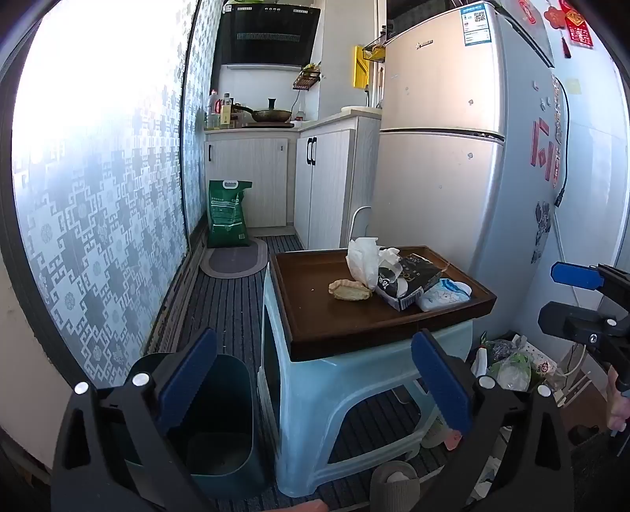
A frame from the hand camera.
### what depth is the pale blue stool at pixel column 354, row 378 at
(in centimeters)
The camera is 21.5 centimeters from the pale blue stool at pixel column 354, row 378.

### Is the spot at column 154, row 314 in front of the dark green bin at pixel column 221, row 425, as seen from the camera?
No.

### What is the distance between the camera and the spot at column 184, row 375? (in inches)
Its depth is about 2.9 inches.

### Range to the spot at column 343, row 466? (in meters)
Approximately 0.293 meters.

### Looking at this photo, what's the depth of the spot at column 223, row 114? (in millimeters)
It's 1248 millimeters away.

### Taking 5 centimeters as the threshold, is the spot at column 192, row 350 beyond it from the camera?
Yes.

